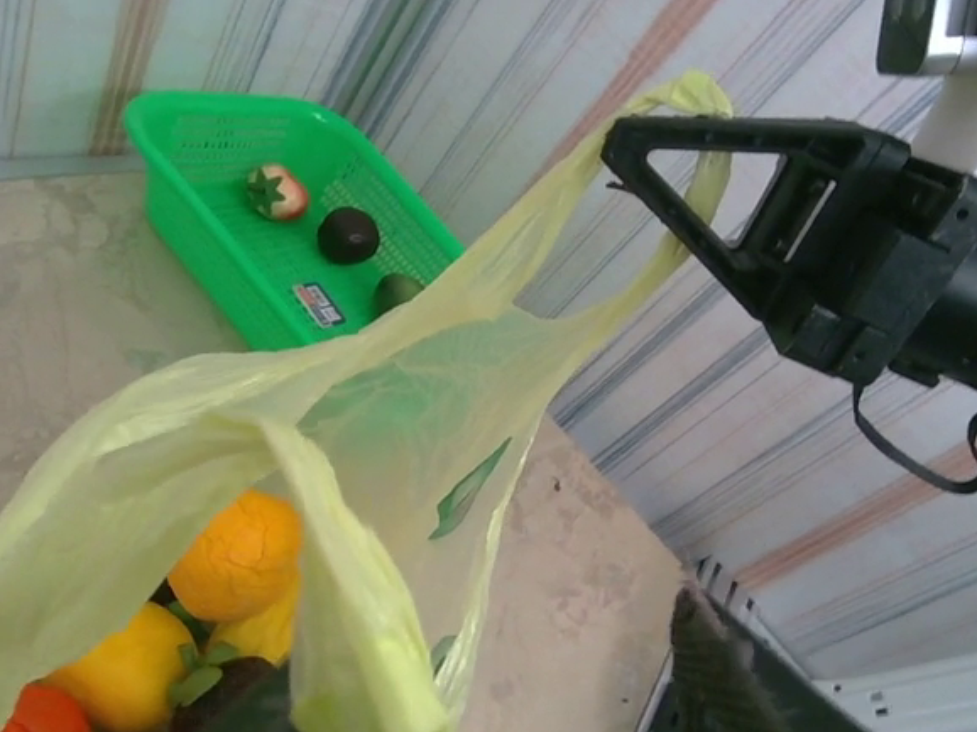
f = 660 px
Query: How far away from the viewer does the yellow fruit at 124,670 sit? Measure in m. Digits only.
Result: 0.338
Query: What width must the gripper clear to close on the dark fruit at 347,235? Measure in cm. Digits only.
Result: 6.5
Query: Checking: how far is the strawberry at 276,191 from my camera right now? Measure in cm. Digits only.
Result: 66.2
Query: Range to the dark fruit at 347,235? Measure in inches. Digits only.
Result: 26.9
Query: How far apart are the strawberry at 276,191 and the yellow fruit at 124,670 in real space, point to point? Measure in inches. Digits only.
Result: 18.8
